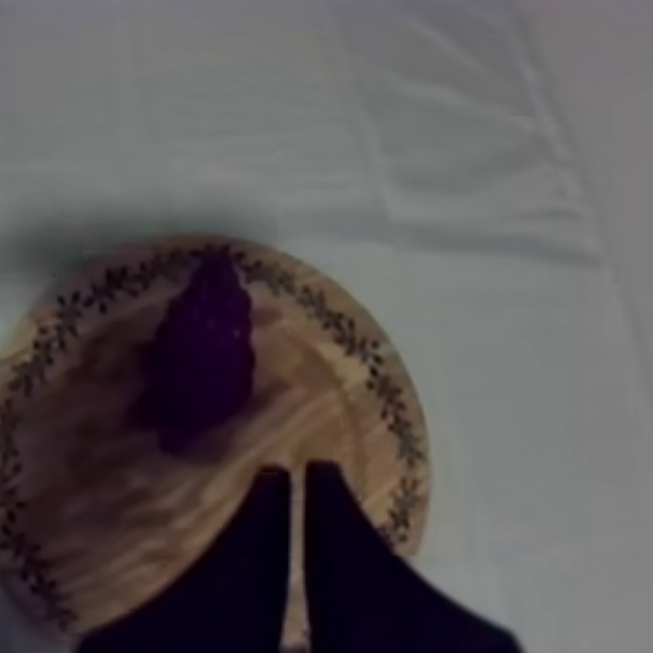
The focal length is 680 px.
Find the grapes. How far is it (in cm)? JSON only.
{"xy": [204, 348], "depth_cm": 39.7}
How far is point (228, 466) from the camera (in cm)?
43.5
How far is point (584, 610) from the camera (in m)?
0.503
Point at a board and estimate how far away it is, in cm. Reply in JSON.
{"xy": [294, 400], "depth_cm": 45.7}
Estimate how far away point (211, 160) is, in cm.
46.8
